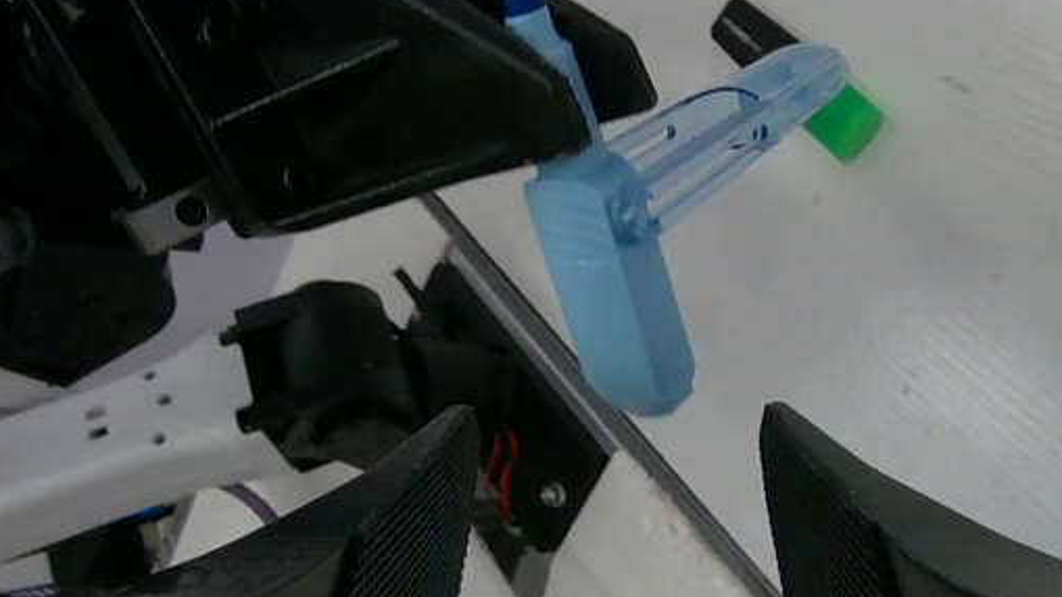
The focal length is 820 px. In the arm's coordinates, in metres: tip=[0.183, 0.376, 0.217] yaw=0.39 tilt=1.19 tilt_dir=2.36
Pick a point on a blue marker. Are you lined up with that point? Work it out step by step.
Blue marker: at (604, 201)
Going straight down, the gripper lands at: (619, 401)
Gap right in the picture ~ 0.019 m
Gap up in the picture ~ 0.029 m
Picture right, in the arm's axes = (cos(yaw), sin(yaw)) = (cos(0.39), sin(0.39)) = (0.925, 0.380)
Picture up, in the arm's axes = (-sin(yaw), cos(yaw)) = (-0.380, 0.925)
Move = gap right * picture right + gap up * picture up = 0.019 * (0.925, 0.380) + 0.029 * (-0.380, 0.925) = (0.007, 0.034) m
Target = tip + move = (0.183, 0.376) + (0.007, 0.034) = (0.190, 0.410) m
Distance to move = sqrt(0.007**2 + 0.034**2) = 0.035 m
Lined up (within 0.02 m)? 0.035 >= 0.02, so no
